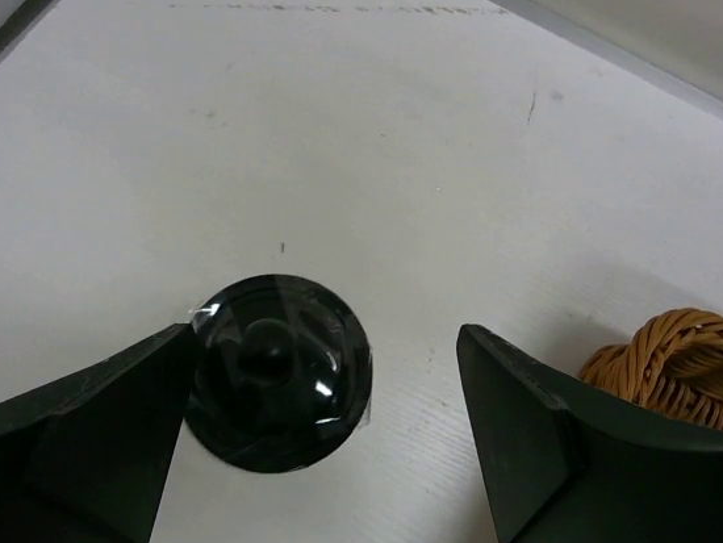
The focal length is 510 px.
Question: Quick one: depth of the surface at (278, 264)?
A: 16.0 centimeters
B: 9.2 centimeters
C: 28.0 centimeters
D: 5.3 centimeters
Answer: C

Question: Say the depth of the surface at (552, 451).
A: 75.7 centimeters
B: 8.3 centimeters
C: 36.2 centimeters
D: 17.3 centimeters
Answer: B

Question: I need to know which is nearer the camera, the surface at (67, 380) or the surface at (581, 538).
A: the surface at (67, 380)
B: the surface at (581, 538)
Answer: B

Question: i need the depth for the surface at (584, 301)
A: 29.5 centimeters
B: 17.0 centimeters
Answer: A

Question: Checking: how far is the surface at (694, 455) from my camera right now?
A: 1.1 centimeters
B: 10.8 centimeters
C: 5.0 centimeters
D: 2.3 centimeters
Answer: C

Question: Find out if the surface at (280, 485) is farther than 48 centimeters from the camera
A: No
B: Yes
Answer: A

